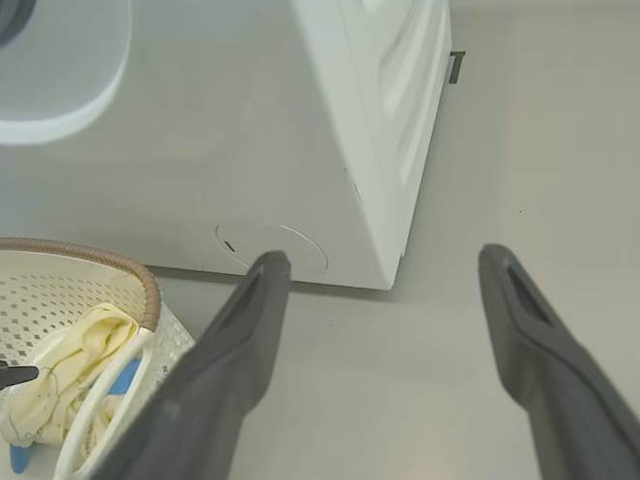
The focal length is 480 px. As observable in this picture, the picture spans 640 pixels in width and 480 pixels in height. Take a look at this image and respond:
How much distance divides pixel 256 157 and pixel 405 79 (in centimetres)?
16.9

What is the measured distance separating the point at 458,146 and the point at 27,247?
46.6cm

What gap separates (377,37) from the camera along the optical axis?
0.347 metres

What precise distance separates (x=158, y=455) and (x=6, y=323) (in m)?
0.577

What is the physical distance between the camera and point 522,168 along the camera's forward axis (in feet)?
1.744

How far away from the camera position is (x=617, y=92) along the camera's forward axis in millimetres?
550

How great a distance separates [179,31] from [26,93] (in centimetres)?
19.8

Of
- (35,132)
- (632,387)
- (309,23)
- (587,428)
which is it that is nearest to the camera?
(587,428)

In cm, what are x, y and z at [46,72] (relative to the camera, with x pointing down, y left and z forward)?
(-12.3, 19.8, 36.8)

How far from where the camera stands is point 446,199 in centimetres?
53.9

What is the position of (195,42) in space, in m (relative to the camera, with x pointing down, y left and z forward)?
(-0.111, 0.069, 0.274)

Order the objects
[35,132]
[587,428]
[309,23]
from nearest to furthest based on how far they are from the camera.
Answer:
[587,428] < [309,23] < [35,132]

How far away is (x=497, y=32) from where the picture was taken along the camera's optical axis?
678mm

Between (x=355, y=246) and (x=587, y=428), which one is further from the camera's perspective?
(x=355, y=246)

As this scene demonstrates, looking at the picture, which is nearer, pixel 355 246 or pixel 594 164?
pixel 355 246

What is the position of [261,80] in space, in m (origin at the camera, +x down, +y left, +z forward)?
(-0.093, 0.033, 0.282)

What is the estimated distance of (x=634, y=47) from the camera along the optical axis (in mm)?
581

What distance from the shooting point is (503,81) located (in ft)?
2.026

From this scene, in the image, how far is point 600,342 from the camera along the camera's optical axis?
0.403m

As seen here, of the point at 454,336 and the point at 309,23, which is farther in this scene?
the point at 454,336

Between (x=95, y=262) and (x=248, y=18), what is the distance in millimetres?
288

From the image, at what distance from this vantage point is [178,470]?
0.066 m

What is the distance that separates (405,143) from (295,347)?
0.229 m
